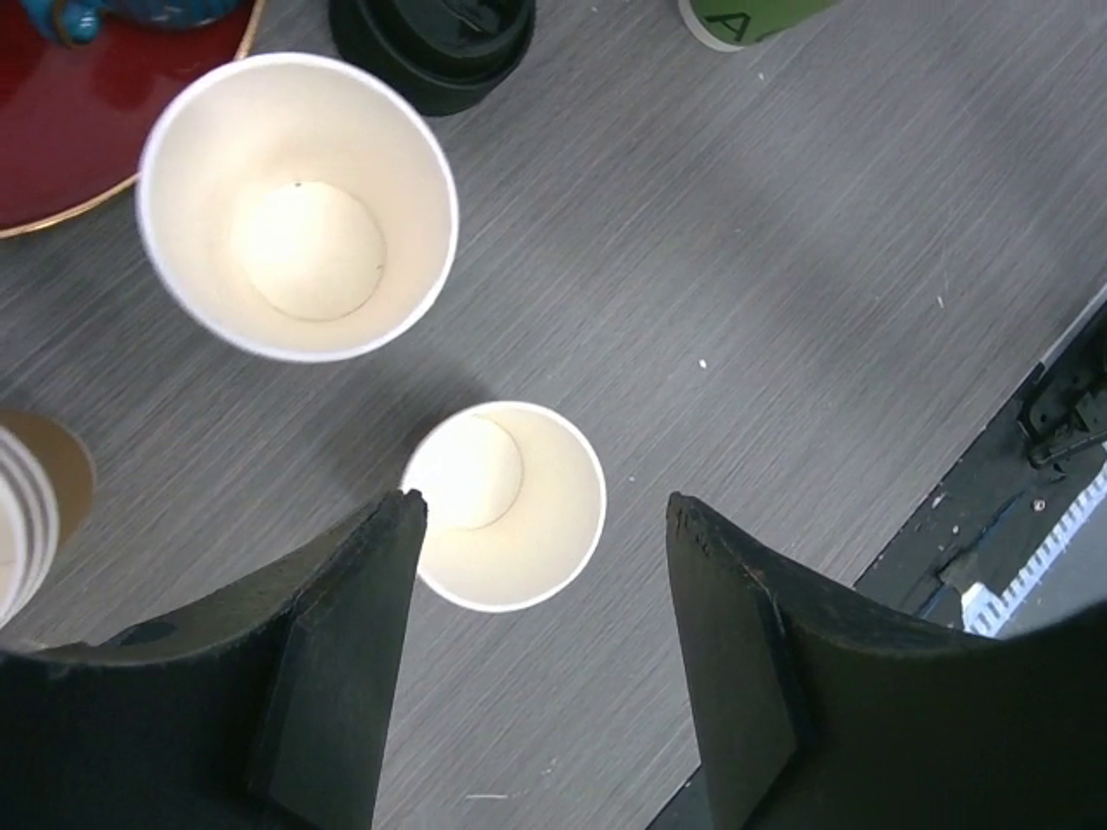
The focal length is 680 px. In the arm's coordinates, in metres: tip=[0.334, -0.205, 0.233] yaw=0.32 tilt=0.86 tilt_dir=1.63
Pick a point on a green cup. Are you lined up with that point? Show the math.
Green cup: at (723, 25)
Where the gripper would land if it went straight down: (423, 429)
Gap right in the image: about 0.156 m
Gap up in the image: about 0.217 m
Image right, in the arm's axes = (cos(yaw), sin(yaw)) = (cos(0.32), sin(0.32)) = (0.949, 0.315)
Image up, in the arm's axes = (-sin(yaw), cos(yaw)) = (-0.315, 0.949)
Move = gap right * image right + gap up * image up = 0.156 * (0.949, 0.315) + 0.217 * (-0.315, 0.949) = (0.080, 0.255) m
Goal = tip + move = (0.334, -0.205) + (0.080, 0.255) = (0.414, 0.050) m
Distance to move = sqrt(0.080^2 + 0.255^2) = 0.267 m
Lined up (within 0.02 m)? 0.267 >= 0.02, so no
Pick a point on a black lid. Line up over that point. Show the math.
Black lid: at (443, 52)
Where the gripper would land if it went straight down: (423, 429)
Gap right in the image: about 0.003 m
Gap up in the image: about 0.167 m
Image right, in the arm's axes = (cos(yaw), sin(yaw)) = (cos(0.32), sin(0.32)) = (0.949, 0.315)
Image up, in the arm's axes = (-sin(yaw), cos(yaw)) = (-0.315, 0.949)
Move = gap right * image right + gap up * image up = 0.003 * (0.949, 0.315) + 0.167 * (-0.315, 0.949) = (-0.050, 0.159) m
Goal = tip + move = (0.334, -0.205) + (-0.050, 0.159) = (0.284, -0.046) m
Distance to move = sqrt((-0.050)^2 + 0.159^2) = 0.167 m
Lined up before moving (within 0.02 m)? 0.167 >= 0.02, so no
